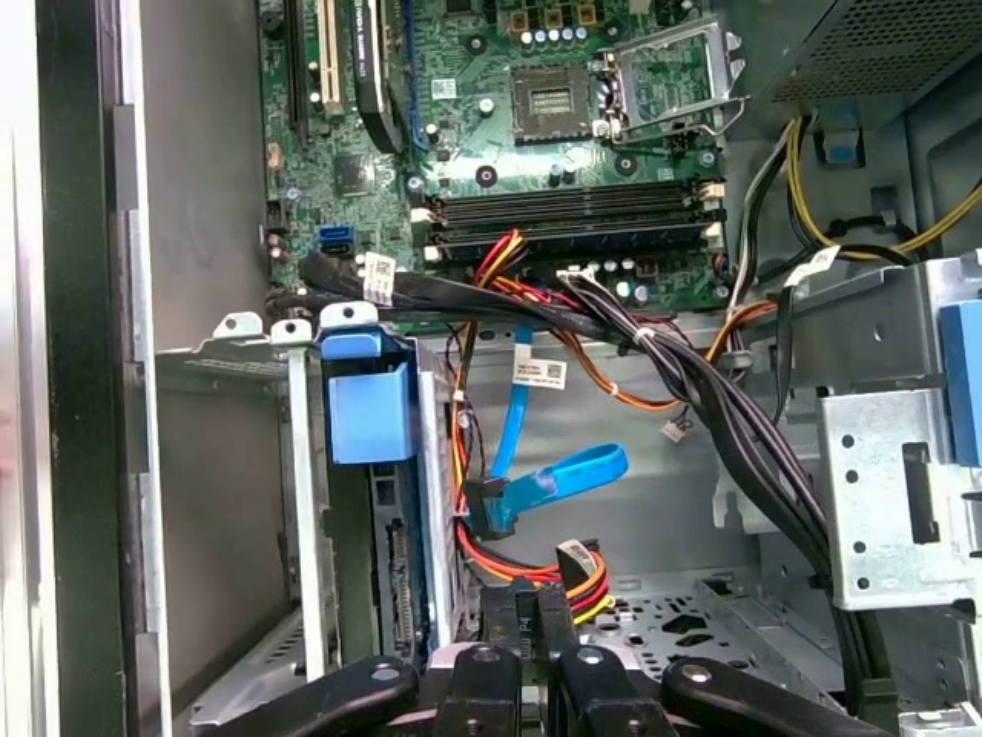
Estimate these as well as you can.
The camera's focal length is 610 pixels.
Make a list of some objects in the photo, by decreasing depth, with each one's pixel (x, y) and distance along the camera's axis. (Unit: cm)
- blue plastic latch: [838, 154], 33.0 cm
- green motherboard: [493, 100], 32.9 cm
- silver metal bracket: [619, 69], 32.1 cm
- black cable bundle: [755, 204], 31.6 cm
- black cable bundle: [422, 294], 25.1 cm
- blue plastic latch: [585, 470], 21.2 cm
- black cable bundle: [758, 458], 21.2 cm
- silver metal bracket: [244, 324], 18.2 cm
- silver metal bracket: [355, 313], 18.1 cm
- silver metal bracket: [286, 332], 18.1 cm
- blue plastic latch: [370, 415], 18.1 cm
- blue plastic latch: [353, 344], 17.8 cm
- silver metal bracket: [904, 533], 17.0 cm
- blue plastic latch: [961, 324], 16.4 cm

